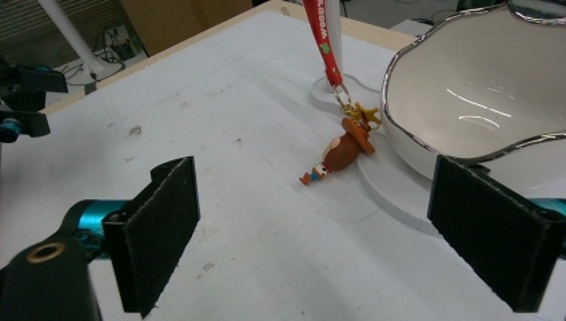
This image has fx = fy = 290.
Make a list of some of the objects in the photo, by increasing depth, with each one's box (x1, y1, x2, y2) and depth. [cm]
- white bowl: [382, 5, 566, 189]; 22.9 cm
- brown figurine keychain: [299, 0, 382, 185]; 25.5 cm
- red lanyard strap: [303, 0, 343, 87]; 25.7 cm

